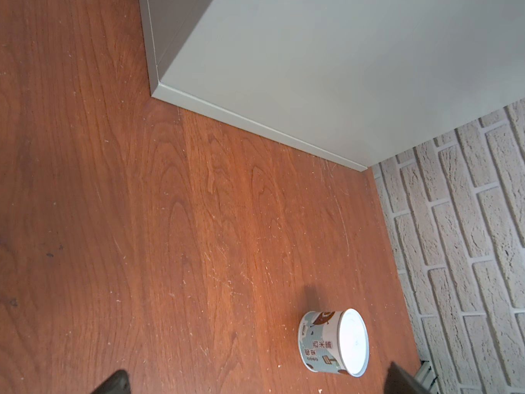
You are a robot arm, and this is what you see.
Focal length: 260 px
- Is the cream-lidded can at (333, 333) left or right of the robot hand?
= right
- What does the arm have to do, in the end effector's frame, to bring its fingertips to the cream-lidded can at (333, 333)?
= 93 mm to the right / 155 mm down / 167 mm forward
